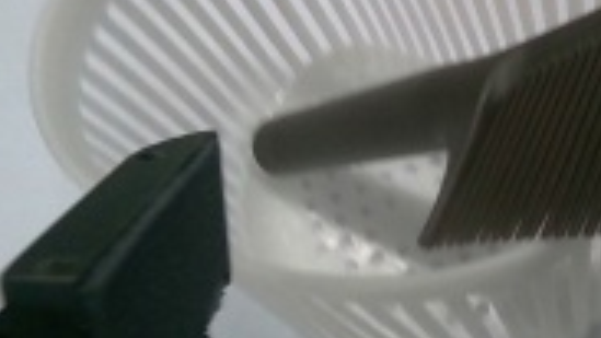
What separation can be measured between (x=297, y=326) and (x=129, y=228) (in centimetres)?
13.6

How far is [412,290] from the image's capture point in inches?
4.27

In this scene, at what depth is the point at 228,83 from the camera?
0.219 m

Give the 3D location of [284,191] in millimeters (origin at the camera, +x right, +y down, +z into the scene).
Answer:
(-4, 7, 233)

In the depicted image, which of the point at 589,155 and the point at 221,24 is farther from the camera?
the point at 221,24

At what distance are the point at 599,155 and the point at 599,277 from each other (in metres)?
0.069

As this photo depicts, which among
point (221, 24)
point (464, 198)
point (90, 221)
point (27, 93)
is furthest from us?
point (27, 93)

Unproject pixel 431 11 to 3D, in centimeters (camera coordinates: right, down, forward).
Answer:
(3.6, -4.4, 19.3)

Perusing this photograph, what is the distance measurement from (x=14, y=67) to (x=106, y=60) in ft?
0.511

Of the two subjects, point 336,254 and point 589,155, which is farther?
point 336,254

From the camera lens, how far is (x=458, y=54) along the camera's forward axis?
204 millimetres

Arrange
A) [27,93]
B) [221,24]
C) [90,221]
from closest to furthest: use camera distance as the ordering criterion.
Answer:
[90,221] < [221,24] < [27,93]

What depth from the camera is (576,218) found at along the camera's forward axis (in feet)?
0.277

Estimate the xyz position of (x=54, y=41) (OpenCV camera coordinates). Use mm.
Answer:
(-53, -28, 166)

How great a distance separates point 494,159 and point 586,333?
0.086 m

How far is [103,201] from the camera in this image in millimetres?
85

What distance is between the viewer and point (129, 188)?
87mm

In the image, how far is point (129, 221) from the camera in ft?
0.261

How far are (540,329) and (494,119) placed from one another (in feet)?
0.181

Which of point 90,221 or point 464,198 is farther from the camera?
point 464,198

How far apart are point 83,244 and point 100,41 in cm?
11.3

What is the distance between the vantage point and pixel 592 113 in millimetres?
86

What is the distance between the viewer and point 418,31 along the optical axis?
209mm
